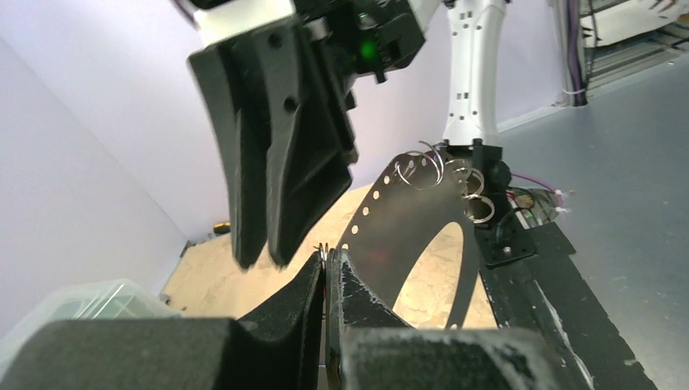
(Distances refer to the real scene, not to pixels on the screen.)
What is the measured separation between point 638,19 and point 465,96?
0.71 m

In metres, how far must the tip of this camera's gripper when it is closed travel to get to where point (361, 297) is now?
0.05

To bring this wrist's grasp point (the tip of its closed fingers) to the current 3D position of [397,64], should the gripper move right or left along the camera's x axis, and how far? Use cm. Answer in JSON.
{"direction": "right", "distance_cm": 5.0}

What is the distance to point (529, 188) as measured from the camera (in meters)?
0.57

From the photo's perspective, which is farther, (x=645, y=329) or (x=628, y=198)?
(x=628, y=198)

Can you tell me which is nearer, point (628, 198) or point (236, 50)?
point (236, 50)

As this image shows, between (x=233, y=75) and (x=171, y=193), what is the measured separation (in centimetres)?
84.9

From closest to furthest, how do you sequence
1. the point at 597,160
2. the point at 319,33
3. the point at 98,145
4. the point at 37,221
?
the point at 319,33
the point at 597,160
the point at 37,221
the point at 98,145

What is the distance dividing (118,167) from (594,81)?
1134mm

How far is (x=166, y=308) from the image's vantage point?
20.19 inches

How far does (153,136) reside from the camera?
83.7 centimetres

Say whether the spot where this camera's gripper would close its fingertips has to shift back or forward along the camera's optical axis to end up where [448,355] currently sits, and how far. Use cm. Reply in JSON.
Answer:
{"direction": "back", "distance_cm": 11.5}

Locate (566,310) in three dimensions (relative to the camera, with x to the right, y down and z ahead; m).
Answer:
(0.249, 0.129, 0.397)

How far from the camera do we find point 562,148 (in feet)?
2.04

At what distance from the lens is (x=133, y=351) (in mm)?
32

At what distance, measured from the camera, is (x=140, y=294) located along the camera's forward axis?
476mm

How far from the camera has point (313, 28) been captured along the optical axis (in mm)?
188

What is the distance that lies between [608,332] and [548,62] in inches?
21.39

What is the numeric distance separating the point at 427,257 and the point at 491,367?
54.7 centimetres

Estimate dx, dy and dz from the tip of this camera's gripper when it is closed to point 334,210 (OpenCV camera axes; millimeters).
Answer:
(-27, 5, 643)

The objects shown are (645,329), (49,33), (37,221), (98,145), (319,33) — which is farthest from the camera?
(98,145)

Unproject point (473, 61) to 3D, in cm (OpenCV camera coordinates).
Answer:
(16.1, -17.9, 45.4)

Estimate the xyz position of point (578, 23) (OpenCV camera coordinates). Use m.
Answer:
(0.414, -0.317, 0.626)

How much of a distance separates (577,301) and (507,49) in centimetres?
50.3

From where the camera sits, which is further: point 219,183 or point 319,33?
point 219,183

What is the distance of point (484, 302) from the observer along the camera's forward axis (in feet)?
1.50

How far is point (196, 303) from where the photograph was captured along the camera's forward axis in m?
0.74
